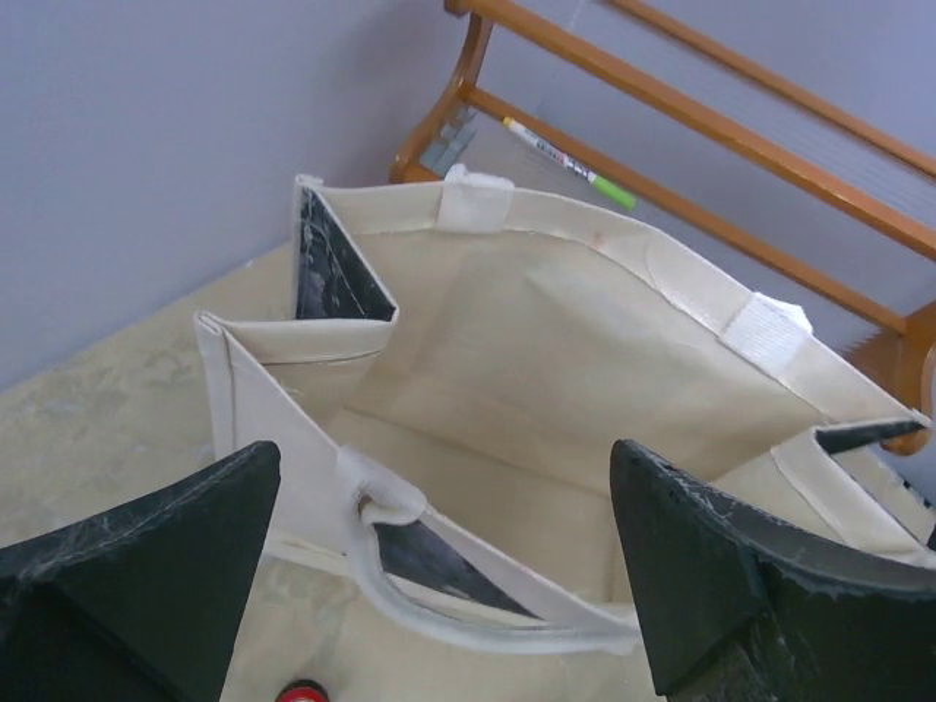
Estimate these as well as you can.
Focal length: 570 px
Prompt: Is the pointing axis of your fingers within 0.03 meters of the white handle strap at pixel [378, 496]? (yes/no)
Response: No.

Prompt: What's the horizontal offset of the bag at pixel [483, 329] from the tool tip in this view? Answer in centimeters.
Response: Right 1.5 centimeters.

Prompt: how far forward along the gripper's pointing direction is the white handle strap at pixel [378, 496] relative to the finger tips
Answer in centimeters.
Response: 1.8 centimeters.

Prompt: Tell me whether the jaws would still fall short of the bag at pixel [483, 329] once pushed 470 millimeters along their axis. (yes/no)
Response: No.

